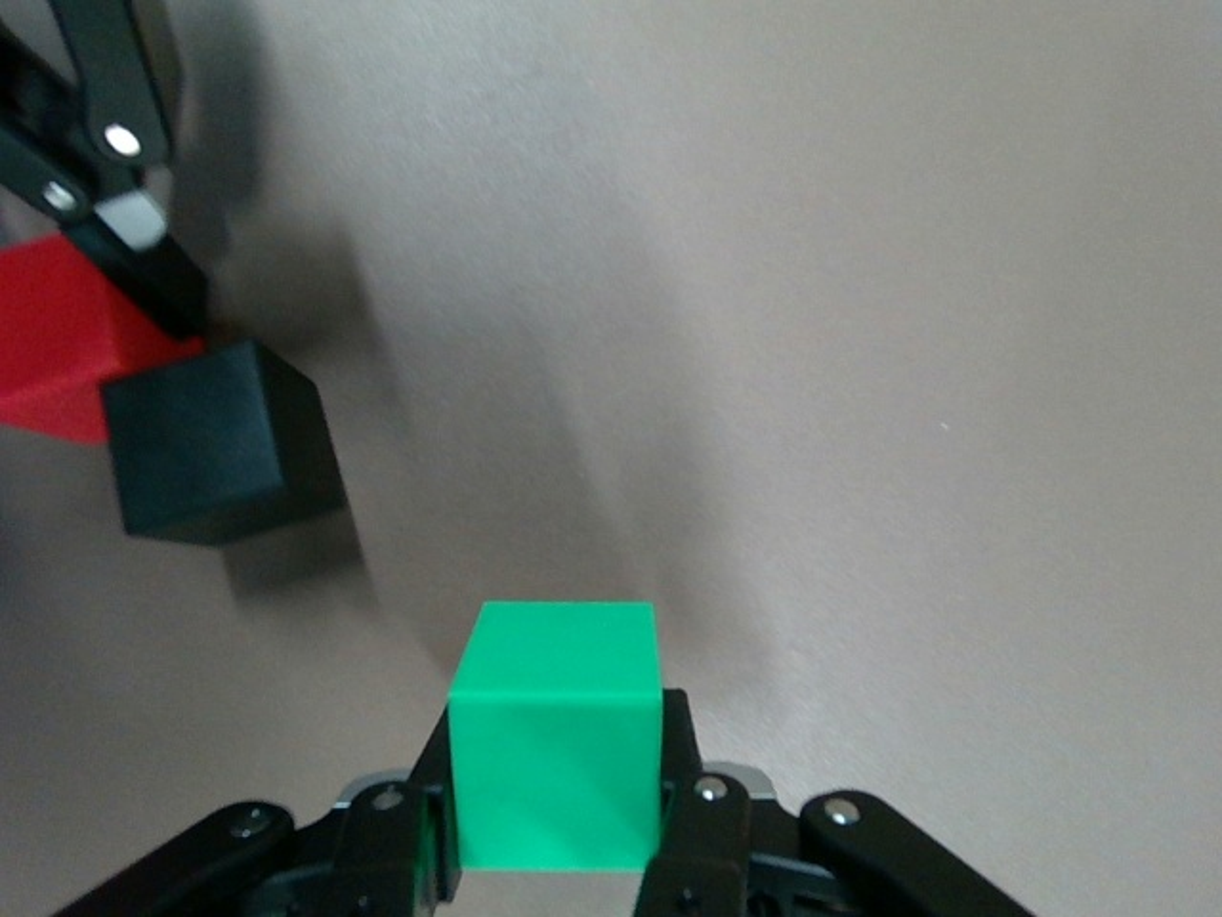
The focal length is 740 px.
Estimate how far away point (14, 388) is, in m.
0.151
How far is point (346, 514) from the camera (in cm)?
18.8
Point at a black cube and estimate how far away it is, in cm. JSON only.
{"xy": [220, 446], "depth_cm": 15.3}
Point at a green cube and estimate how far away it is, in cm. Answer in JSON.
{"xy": [558, 736], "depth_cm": 11.4}
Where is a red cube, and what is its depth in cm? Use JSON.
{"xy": [67, 354], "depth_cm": 15.2}
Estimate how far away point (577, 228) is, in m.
0.193
